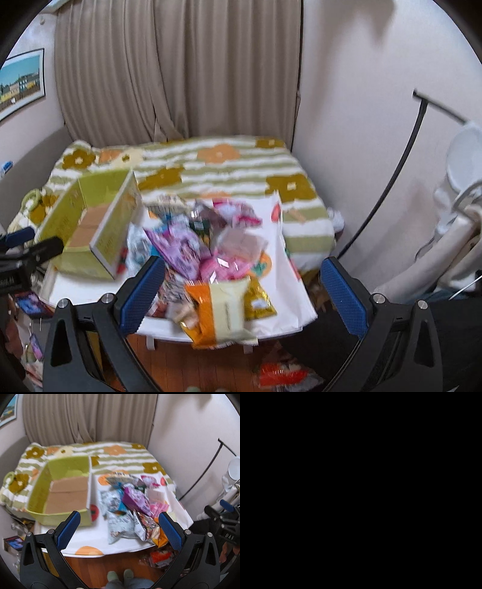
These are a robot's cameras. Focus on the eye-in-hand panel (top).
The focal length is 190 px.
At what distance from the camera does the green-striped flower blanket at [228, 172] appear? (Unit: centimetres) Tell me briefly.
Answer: Roughly 109.6 cm.
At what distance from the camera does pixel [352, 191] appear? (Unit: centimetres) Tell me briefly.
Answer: Roughly 89.5 cm.
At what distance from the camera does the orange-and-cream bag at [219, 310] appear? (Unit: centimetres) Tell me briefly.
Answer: Roughly 25.4 cm.
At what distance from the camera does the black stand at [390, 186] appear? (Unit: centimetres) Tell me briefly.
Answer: Roughly 45.9 cm.
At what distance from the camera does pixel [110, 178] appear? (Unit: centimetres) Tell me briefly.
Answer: Roughly 52.2 cm.
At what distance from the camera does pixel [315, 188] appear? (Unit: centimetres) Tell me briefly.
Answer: Roughly 130.6 cm.
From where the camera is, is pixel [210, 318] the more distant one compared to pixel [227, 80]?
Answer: no
